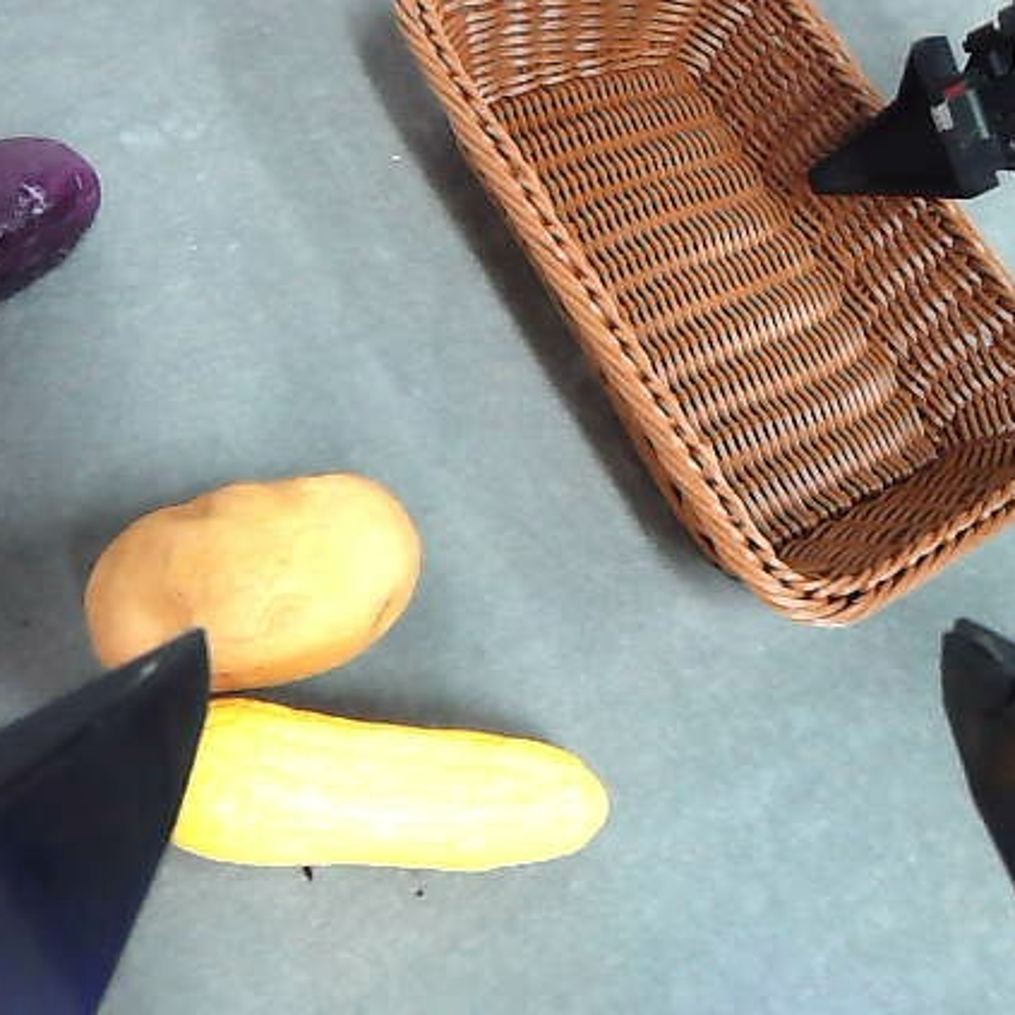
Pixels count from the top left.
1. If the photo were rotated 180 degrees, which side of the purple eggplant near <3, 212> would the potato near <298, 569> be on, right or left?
left
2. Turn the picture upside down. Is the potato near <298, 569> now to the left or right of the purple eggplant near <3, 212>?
left
